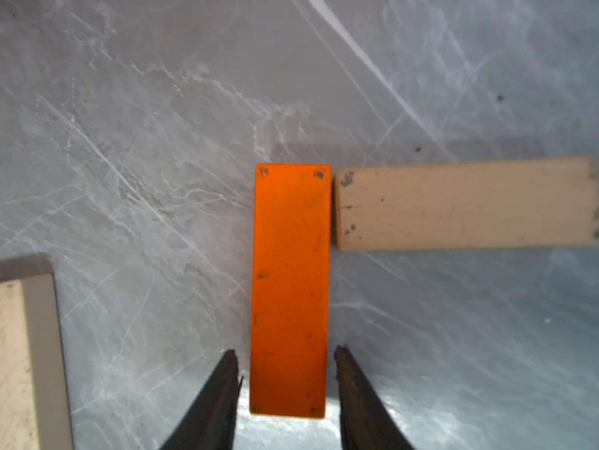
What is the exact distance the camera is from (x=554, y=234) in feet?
0.301

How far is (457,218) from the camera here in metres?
0.093

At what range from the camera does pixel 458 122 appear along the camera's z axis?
0.354 feet

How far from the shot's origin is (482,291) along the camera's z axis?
106mm

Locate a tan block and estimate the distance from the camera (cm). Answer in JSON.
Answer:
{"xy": [467, 203], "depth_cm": 9.3}

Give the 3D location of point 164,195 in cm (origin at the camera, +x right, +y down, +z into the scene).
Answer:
(-6.3, -1.3, 11.4)

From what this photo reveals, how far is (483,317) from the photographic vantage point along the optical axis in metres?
0.106

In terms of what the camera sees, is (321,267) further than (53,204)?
No

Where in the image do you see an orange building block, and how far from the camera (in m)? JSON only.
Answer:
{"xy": [289, 272], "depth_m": 0.096}

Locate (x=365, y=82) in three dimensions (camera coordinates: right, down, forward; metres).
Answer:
(0.028, -0.058, 0.110)

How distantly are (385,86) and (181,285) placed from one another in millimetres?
122

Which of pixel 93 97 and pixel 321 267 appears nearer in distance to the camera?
pixel 321 267

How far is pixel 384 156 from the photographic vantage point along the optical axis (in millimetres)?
109

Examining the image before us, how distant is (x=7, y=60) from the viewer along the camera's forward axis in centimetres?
12.0

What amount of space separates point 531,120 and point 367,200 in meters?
0.077

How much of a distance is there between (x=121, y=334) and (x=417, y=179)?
0.468ft

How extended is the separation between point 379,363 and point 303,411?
1.41 inches

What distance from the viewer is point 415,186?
0.094 m
